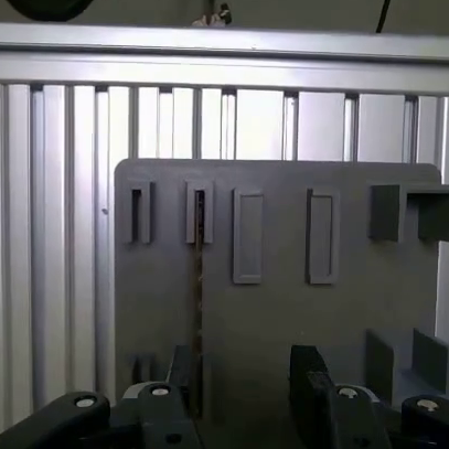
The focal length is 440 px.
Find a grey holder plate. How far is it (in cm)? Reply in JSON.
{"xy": [319, 259], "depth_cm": 26.7}
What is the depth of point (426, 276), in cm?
28.0
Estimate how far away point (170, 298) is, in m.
0.271
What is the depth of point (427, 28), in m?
1.079
